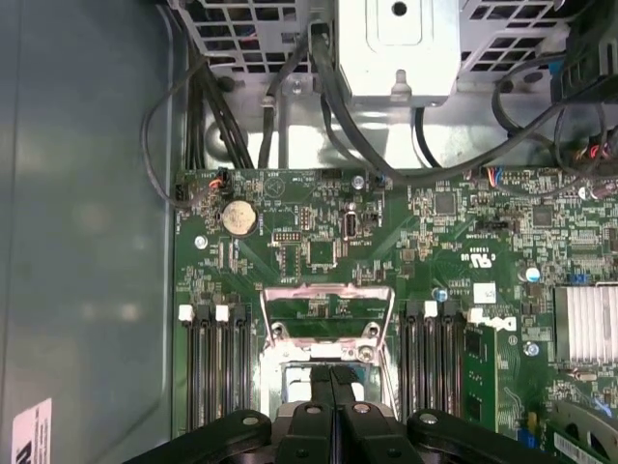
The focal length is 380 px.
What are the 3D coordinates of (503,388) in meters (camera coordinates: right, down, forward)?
(0.115, 0.089, 0.222)

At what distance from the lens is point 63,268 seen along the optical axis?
0.13 metres

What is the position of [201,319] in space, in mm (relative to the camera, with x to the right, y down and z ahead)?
(-58, 46, 212)

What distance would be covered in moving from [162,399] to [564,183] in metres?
0.27

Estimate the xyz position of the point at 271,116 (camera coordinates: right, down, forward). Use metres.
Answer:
(-0.023, -0.077, 0.248)

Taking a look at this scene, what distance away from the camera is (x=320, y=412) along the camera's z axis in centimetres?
11.3

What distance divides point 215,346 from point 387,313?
0.10 metres

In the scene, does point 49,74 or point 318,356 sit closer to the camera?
point 49,74

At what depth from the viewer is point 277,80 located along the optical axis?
0.24m

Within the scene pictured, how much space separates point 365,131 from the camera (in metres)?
0.25

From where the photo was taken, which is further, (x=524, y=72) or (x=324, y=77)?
(x=524, y=72)

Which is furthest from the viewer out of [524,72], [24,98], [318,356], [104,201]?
[524,72]

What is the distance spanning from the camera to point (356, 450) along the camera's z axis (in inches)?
3.71

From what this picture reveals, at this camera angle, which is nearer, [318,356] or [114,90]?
[114,90]

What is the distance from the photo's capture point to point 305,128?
9.73 inches

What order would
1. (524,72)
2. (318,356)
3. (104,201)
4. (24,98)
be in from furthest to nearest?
(524,72)
(318,356)
(104,201)
(24,98)

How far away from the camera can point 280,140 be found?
248 millimetres

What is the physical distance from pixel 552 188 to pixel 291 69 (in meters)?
0.17

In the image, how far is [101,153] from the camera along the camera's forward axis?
158 mm

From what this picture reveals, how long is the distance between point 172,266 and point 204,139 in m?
0.09

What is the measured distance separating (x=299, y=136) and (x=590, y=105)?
0.18m

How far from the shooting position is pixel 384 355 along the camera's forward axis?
220 millimetres

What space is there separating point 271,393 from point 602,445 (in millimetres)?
159
